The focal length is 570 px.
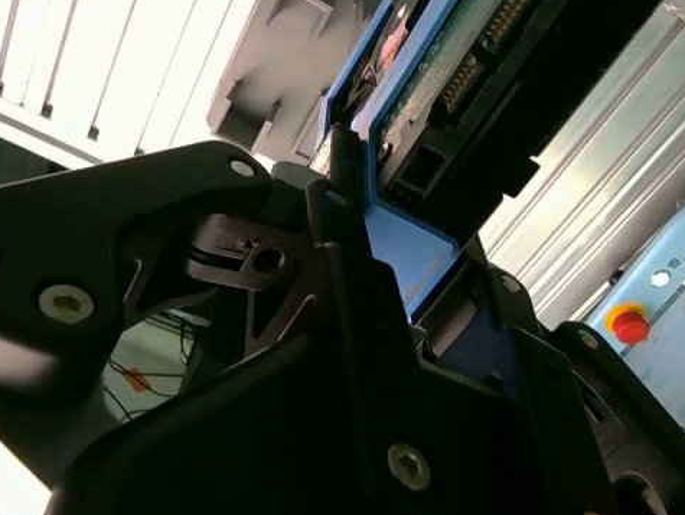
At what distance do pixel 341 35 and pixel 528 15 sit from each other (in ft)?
1.07

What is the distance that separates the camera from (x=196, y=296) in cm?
10.6

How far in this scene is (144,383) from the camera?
1.58 metres

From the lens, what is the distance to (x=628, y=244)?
20.29 inches

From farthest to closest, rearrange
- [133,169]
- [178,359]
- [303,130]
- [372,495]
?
[178,359]
[303,130]
[133,169]
[372,495]

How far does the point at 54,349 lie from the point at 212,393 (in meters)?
0.02

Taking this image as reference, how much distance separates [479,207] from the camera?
13.1 cm

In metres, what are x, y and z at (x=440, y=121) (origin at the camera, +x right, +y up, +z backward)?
(0.021, 0.030, -0.123)

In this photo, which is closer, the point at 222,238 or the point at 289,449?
the point at 289,449

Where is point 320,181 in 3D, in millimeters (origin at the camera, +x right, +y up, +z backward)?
(-5, 16, -119)

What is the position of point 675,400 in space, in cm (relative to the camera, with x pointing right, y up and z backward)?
(34.2, -14.7, -58.2)

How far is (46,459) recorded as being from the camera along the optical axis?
2.57 inches

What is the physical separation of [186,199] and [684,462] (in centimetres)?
9.6

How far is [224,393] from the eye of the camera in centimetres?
7.1

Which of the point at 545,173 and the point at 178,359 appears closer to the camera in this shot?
the point at 545,173

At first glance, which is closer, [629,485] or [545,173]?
[629,485]

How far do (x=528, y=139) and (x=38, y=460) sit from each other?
4.12 inches

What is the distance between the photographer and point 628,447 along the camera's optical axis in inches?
4.15

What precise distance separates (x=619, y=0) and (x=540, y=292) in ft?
1.55

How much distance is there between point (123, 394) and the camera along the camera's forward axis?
63.82 inches

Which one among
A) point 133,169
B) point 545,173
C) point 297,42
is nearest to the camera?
point 133,169

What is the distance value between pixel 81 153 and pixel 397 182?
434mm

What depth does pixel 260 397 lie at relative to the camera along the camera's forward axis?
0.238ft
